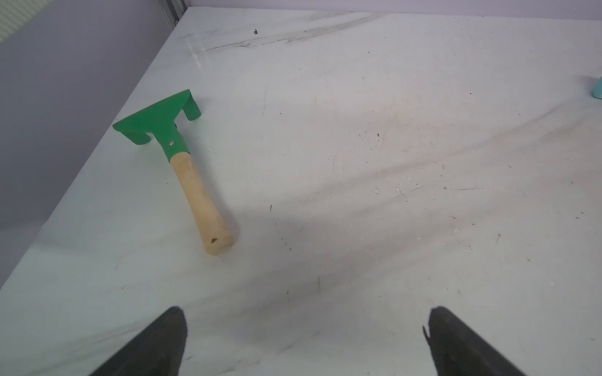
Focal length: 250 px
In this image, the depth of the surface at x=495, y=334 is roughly 17 centimetres.
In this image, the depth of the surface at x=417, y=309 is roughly 18 centimetres.
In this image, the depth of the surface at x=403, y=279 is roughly 19 centimetres.
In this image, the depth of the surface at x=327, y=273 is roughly 19 centimetres.
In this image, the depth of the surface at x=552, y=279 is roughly 18 centimetres.
